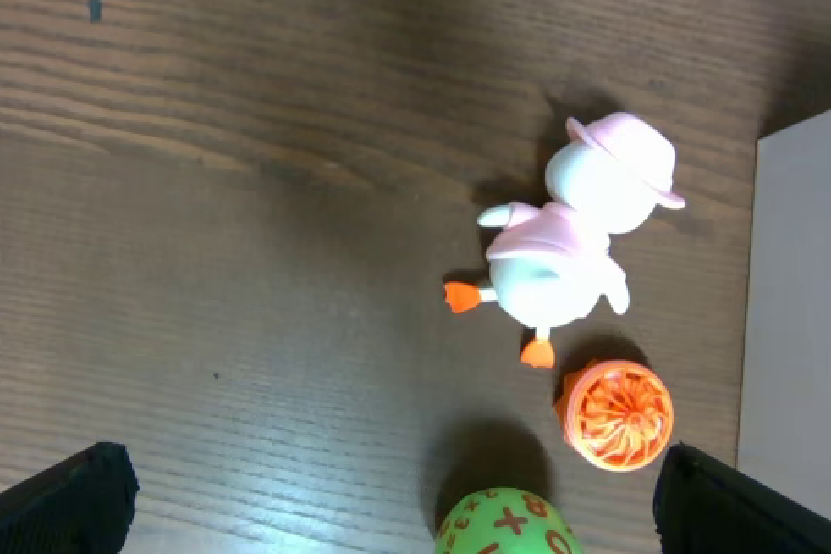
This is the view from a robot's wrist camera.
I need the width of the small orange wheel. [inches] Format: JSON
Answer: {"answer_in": 2.1}
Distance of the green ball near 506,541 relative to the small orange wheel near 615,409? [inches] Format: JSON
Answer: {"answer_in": 3.3}
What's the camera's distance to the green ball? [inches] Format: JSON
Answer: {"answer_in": 8.6}
